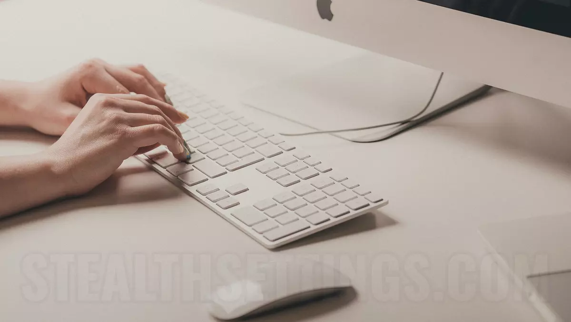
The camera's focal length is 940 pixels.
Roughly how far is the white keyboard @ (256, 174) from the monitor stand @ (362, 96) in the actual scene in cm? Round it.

About 24cm apart.

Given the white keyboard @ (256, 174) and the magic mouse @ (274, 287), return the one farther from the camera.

The white keyboard is more distant.

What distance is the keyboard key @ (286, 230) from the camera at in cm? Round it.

The camera is 84cm from the keyboard key @ (286, 230).

